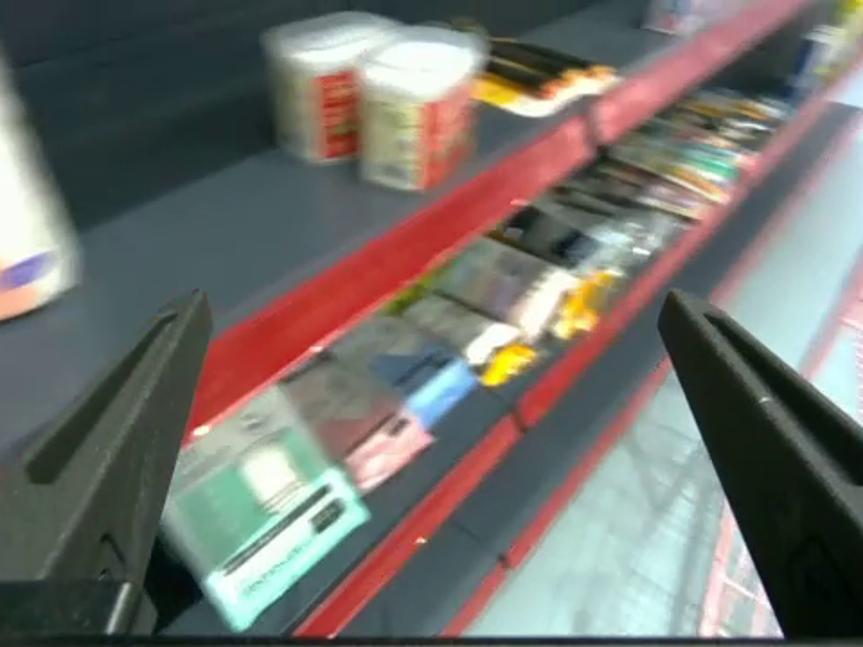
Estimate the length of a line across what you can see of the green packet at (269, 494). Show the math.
True span ≈ 17.5 cm
Edges: (184, 560), (323, 453)
Span in the image = √((323 - 184)² + (560 - 453)²) = 175 px
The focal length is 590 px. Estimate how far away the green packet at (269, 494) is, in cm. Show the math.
Distance from the camera = focal length × true span / span in the image = 590 × 17.5 / 175 = 59.0 cm
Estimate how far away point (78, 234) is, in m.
0.37
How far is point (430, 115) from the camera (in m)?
0.35
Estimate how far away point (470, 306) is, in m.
0.89
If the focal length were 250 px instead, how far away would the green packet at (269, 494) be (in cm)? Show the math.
Distance from the camera = focal length × true span / span in the image = 250 × 17.5 / 175 = 25.0 cm
